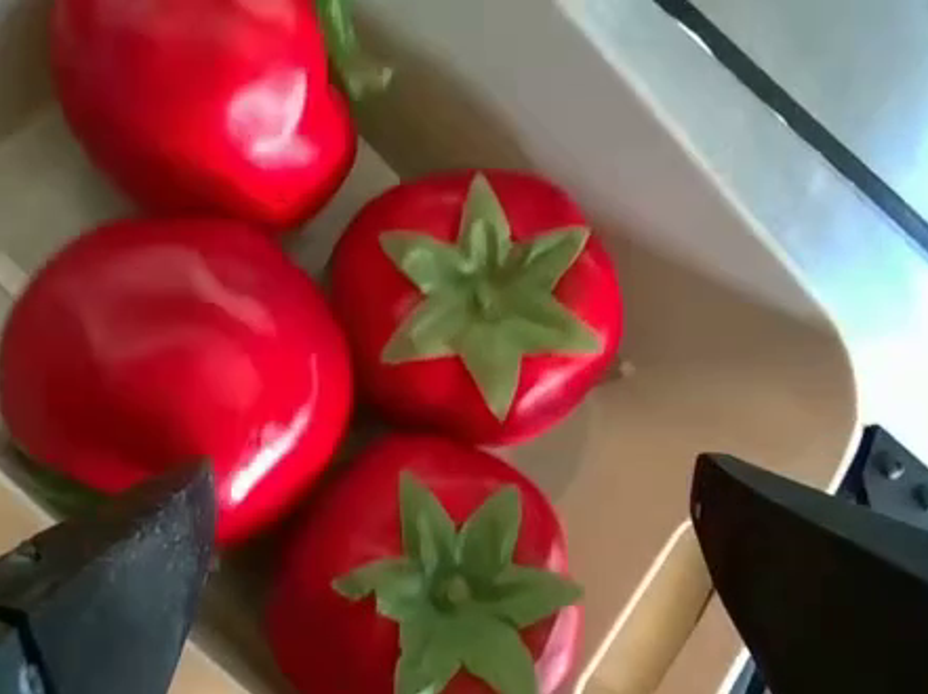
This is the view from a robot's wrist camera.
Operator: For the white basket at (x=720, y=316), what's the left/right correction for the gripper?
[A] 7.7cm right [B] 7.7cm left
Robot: [A]
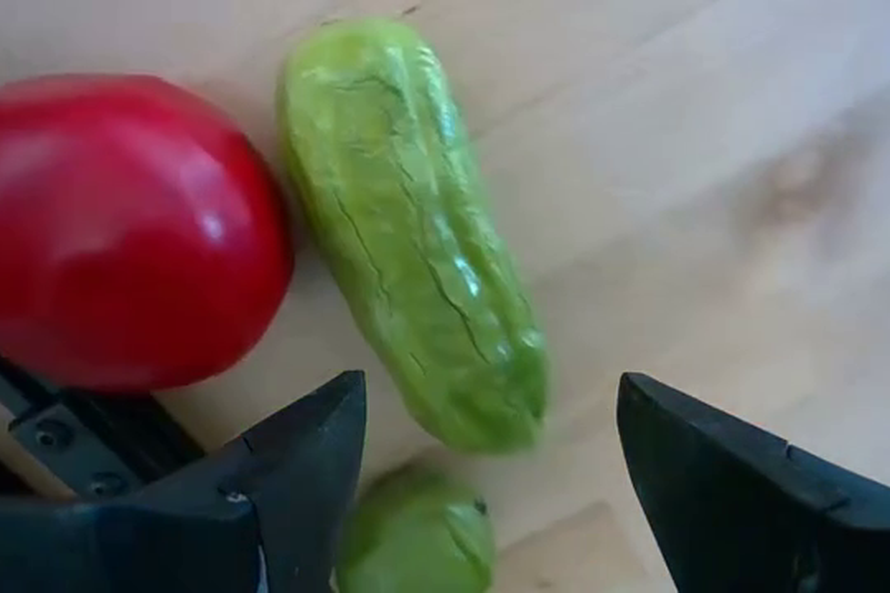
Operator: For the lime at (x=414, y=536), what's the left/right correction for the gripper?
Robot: 1.4cm left
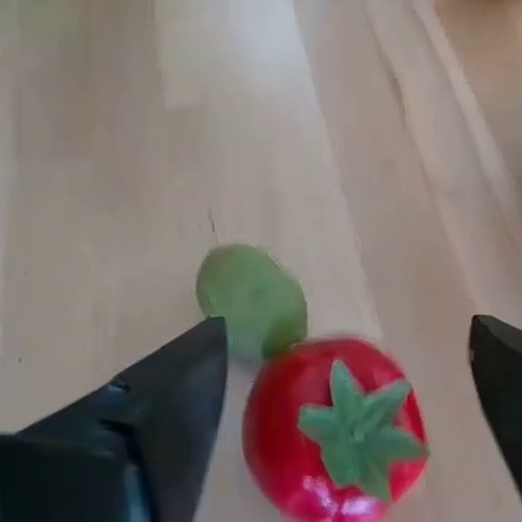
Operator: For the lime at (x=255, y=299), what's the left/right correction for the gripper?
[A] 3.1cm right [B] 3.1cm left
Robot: [B]
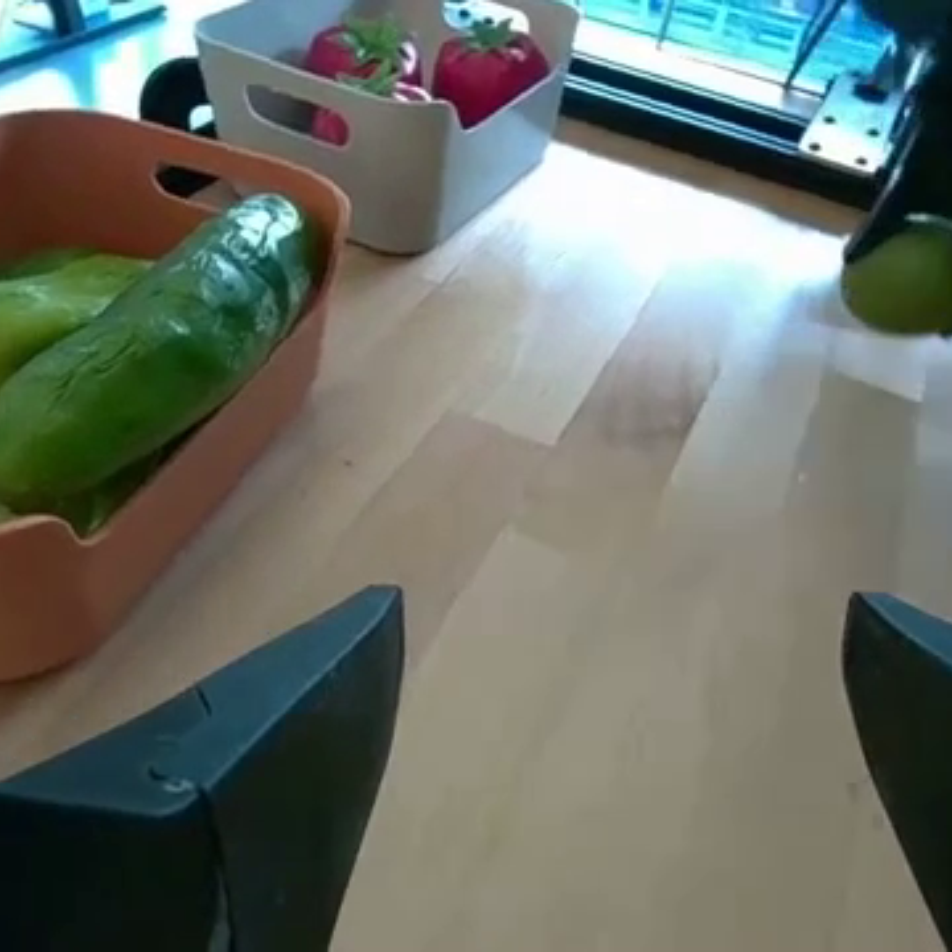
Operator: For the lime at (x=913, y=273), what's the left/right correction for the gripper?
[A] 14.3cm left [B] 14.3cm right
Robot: [B]
